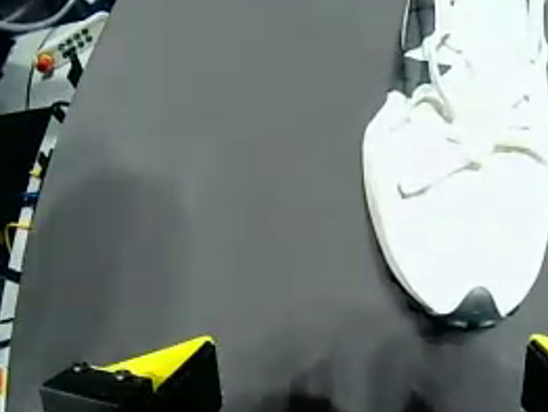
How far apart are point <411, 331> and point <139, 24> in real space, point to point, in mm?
Straight line: 353 millimeters.
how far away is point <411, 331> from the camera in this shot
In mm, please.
228 millimeters, roughly.
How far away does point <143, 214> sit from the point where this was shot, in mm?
I'd say 290 millimeters.
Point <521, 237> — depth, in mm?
Looks like 185 millimeters.
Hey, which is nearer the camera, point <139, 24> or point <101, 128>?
Should be point <101, 128>.
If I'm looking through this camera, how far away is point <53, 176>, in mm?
Roughly 320 millimeters from the viewpoint.
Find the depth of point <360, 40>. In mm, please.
331 millimeters, roughly.
